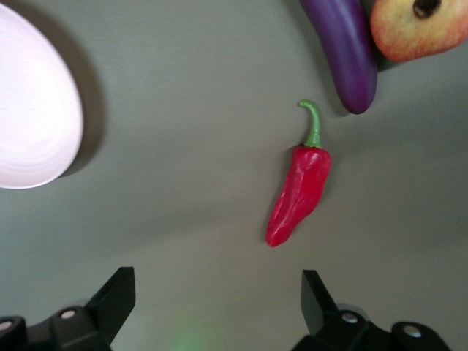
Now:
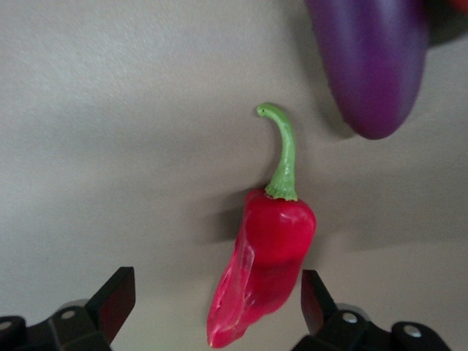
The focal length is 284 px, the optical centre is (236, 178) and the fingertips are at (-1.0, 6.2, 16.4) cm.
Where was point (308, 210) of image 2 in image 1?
[327, 153]
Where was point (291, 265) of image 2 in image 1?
[321, 178]
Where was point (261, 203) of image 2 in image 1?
[303, 150]
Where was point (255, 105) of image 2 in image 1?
[298, 101]
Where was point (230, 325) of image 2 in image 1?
[287, 222]
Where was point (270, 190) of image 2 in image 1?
[308, 143]
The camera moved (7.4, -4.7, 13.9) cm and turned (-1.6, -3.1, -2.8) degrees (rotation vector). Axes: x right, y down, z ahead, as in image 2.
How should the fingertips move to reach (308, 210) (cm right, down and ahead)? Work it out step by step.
Match in image 1: (327, 153)
Lens distortion: small
Corrected for the turn = (327, 153) rotated by (1.6, 3.1, 2.8) degrees = (346, 149)
Parallax in y = 149 - 210 = -61 px
Pixels from centre = 149 - 178 = -29 px
Depth = (focal length * move down - pixels from centre * move ahead) / parallax = (284 * (-4.7) - (-29) * 13.9) / (-61) = (-1334.8 - (-403.1)) / (-61) = -931.7 / (-61) = 15.3 cm
Right of the camera = (x - centre x) * depth / focal length = (308 - 236) * 15.3 / 284 = 3.9 cm
Down from the camera = (y - centre y) * depth / focal length = (210 - 178) * 15.3 / 284 = 1.7 cm
Offset = (right, down, depth) - fingertips = (3.9, 1.7, 15.3) - (-1.0, 6.2, 16.4) = (4.9, -4.5, -1.1) cm
Would closing now pinch that exact spot? no
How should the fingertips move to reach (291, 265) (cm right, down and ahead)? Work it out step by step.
Match in image 1: (321, 178)
Lens distortion: small
Corrected for the turn = (321, 178) rotated by (1.6, 3.1, 2.8) degrees = (338, 175)
Parallax in y = 175 - 265 = -90 px
Pixels from centre = 175 - 178 = -3 px
Depth = (focal length * move down - pixels from centre * move ahead) / parallax = (284 * (-4.7) - (-3) * 13.9) / (-90) = (-1334.8 - (-41.7)) / (-90) = -1293.1 / (-90) = 14.4 cm
Right of the camera = (x - centre x) * depth / focal length = (291 - 236) * 14.4 / 284 = 2.8 cm
Down from the camera = (y - centre y) * depth / focal length = (265 - 178) * 14.4 / 284 = 4.4 cm
Offset = (right, down, depth) - fingertips = (2.8, 4.4, 14.4) - (-1.0, 6.2, 16.4) = (3.8, -1.8, -2.0) cm
Would closing now pinch that exact spot? no
